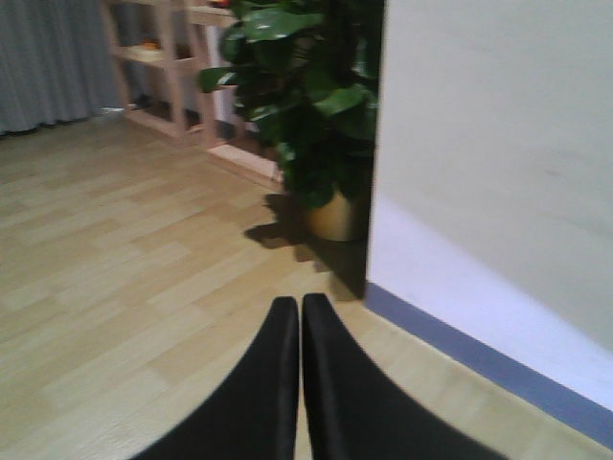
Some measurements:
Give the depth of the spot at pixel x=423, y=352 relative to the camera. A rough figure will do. Approx. 138 centimetres
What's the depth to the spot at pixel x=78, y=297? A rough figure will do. Approx. 158 centimetres
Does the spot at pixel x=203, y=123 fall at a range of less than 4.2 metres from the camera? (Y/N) Y
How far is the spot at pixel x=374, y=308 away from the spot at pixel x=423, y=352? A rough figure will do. Approx. 21 centimetres
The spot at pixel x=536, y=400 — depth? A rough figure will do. Approx. 121 centimetres
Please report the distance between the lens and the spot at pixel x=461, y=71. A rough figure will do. Approx. 105 centimetres
